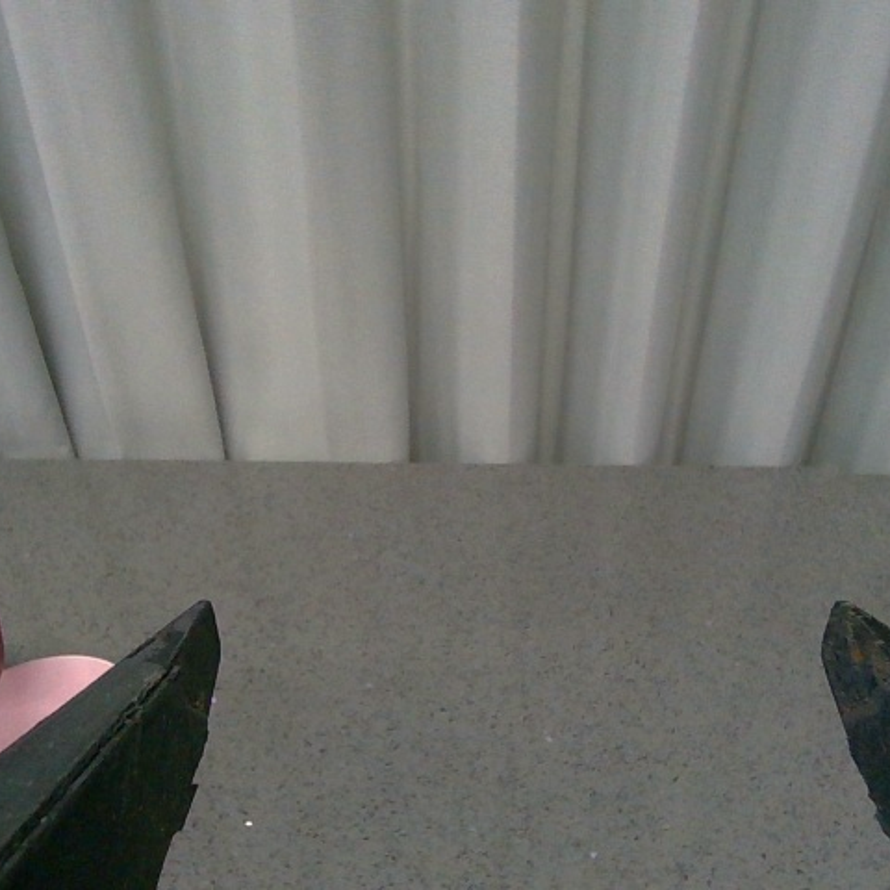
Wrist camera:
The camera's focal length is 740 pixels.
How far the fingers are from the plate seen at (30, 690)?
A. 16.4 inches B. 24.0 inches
A
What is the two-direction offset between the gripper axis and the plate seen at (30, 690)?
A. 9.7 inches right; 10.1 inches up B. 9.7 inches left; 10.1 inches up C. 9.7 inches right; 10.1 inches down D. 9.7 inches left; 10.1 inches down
D
